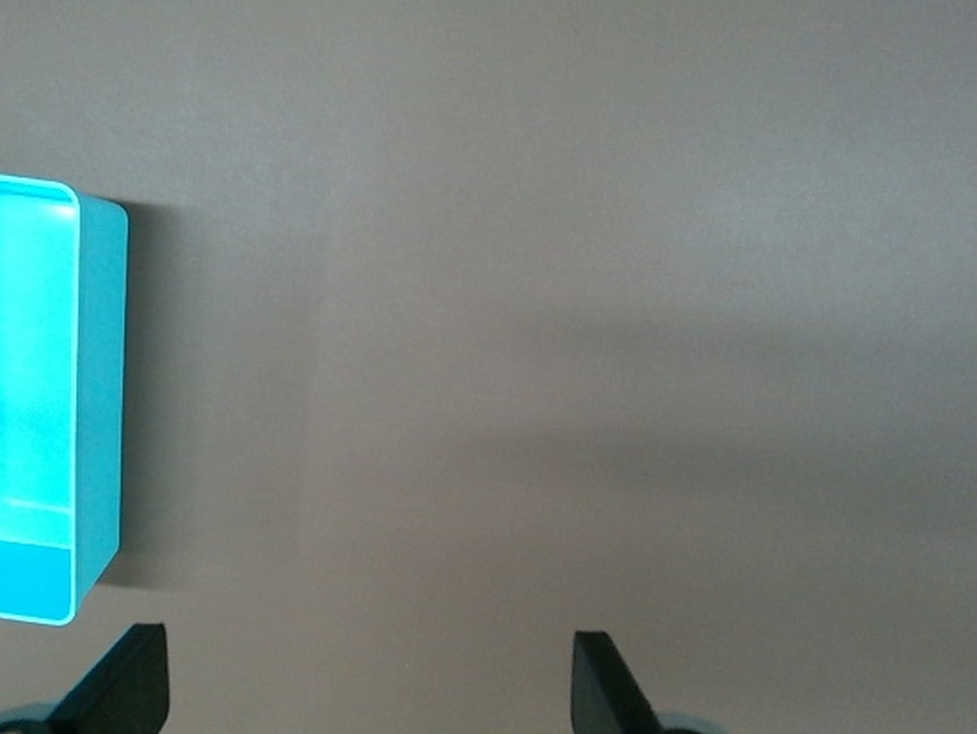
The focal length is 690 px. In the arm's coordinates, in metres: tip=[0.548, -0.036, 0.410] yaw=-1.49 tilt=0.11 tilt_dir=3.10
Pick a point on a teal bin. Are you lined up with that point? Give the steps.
Teal bin: pixel (100, 402)
Going straight down, the gripper lands at: (408, 388)
Gap right in the image ~ -0.234 m
Gap up in the image ~ 0.003 m
Image right, in the arm's axes = (cos(yaw), sin(yaw)) = (cos(-1.49), sin(-1.49)) = (0.081, -0.997)
Image up, in the arm's axes = (-sin(yaw), cos(yaw)) = (0.997, 0.081)
Move = gap right * image right + gap up * image up = -0.234 * (0.081, -0.997) + 0.003 * (0.997, 0.081) = (-0.016, 0.234) m
Goal = tip + move = (0.548, -0.036) + (-0.016, 0.234) = (0.532, 0.198) m
Distance to move = sqrt((-0.016)**2 + 0.234**2) = 0.235 m
Lined up (within 0.02 m)? 0.235 >= 0.02, so no
